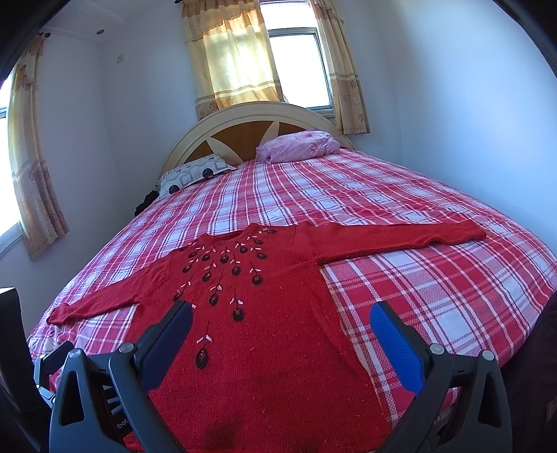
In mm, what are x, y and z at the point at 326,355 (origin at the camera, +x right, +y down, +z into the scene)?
(53, 131, 215)

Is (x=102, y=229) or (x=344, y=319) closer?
(x=344, y=319)

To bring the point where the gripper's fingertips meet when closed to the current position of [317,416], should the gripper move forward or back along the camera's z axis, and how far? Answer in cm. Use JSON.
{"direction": "forward", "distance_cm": 2.7}

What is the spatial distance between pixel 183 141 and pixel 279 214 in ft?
5.182

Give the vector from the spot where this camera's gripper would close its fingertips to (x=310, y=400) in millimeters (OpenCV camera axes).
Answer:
(30, 128, 45)

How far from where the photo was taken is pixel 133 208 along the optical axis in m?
1.852

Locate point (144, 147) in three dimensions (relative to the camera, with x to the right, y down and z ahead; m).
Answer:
(-1.325, -0.899, 1.641)

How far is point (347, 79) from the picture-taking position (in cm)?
145.9

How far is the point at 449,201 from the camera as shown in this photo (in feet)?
1.662

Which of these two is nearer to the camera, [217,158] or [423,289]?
[423,289]

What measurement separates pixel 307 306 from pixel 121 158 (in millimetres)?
2332

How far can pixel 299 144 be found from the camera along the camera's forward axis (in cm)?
137.5

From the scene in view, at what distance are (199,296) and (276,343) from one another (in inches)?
7.33

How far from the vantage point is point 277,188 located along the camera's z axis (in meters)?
0.863

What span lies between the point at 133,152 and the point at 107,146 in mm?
345

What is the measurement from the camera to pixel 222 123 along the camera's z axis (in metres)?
1.616

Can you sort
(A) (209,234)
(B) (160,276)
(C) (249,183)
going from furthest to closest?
(C) (249,183) > (A) (209,234) > (B) (160,276)

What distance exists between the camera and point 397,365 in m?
0.073

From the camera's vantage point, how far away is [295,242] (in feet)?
1.471

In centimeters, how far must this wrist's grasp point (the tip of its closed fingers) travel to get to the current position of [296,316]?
15.7

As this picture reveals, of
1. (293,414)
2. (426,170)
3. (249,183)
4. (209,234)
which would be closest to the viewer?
(293,414)

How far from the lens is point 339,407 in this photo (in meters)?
0.160

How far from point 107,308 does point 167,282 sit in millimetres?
175

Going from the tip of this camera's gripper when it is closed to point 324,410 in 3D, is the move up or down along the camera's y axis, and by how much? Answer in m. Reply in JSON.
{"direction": "down", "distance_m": 0.133}

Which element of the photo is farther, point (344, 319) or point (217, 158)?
point (217, 158)

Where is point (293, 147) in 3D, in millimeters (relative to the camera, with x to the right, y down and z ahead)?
(89, -628, 1361)

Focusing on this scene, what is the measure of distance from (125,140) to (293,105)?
1.684m
